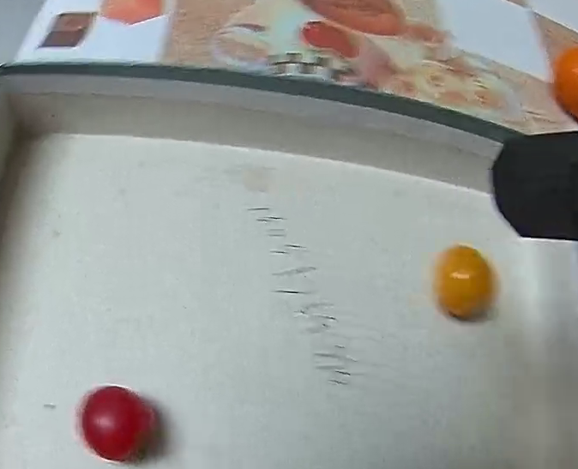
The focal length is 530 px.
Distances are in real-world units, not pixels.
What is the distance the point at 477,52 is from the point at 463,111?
0.05 meters

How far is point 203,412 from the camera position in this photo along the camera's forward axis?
0.15 meters

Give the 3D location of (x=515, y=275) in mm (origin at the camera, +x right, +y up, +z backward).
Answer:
(90, -12, -194)

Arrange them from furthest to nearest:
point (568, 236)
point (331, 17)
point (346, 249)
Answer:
point (331, 17), point (346, 249), point (568, 236)

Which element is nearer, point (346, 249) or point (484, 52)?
point (346, 249)

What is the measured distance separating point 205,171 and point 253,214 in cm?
2.4

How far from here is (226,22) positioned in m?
0.23

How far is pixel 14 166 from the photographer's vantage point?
170mm

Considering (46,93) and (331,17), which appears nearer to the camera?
(46,93)

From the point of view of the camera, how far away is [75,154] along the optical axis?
18.1cm

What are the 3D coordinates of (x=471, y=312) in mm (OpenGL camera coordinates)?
(62, -23, -171)

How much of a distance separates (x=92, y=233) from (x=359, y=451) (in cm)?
11.1

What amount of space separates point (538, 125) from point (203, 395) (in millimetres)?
205

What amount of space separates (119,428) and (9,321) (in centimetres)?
5.6

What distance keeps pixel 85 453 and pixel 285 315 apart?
7.5cm

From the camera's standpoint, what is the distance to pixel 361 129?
189 mm

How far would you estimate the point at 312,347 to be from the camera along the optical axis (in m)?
0.16

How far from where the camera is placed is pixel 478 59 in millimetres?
252

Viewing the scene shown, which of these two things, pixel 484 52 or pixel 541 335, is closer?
pixel 541 335

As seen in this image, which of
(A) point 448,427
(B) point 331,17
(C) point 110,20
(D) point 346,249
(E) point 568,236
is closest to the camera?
(E) point 568,236

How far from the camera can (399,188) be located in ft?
0.65

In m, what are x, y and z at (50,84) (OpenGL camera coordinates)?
(-0.078, 0.055, -0.166)

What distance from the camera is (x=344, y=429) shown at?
154 millimetres
